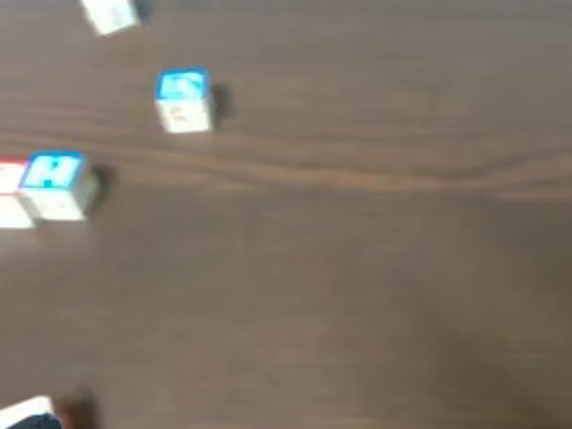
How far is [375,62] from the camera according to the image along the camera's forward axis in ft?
1.600

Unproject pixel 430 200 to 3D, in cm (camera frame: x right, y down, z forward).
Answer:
(9.2, -0.9, 40.0)

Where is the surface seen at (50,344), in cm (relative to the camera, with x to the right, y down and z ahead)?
(-12.7, 7.2, 36.8)

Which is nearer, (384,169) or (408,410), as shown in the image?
(408,410)

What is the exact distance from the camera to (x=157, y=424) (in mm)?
333

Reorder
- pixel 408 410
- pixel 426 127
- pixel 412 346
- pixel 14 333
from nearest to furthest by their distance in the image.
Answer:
pixel 408 410 < pixel 412 346 < pixel 14 333 < pixel 426 127

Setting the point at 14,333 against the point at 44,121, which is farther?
the point at 44,121

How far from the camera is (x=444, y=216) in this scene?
39.2 cm

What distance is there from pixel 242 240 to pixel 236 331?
0.062m

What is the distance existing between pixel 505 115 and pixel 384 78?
9.4cm

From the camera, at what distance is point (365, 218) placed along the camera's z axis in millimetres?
398

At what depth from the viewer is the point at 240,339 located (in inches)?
14.02

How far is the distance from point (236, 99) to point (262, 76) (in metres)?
0.031

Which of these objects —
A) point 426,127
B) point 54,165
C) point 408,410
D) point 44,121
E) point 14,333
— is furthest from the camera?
point 44,121

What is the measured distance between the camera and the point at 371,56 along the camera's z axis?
49.1 centimetres

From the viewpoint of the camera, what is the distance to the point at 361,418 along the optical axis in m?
0.321

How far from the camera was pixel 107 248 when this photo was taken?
406mm

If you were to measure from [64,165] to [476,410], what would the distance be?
27.9cm

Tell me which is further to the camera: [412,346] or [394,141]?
[394,141]

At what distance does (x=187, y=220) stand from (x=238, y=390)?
4.74 inches

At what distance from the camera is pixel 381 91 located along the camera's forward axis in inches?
18.38

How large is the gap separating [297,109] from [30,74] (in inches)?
8.25

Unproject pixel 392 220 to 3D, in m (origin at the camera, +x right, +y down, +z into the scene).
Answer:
(0.067, 0.004, 0.394)
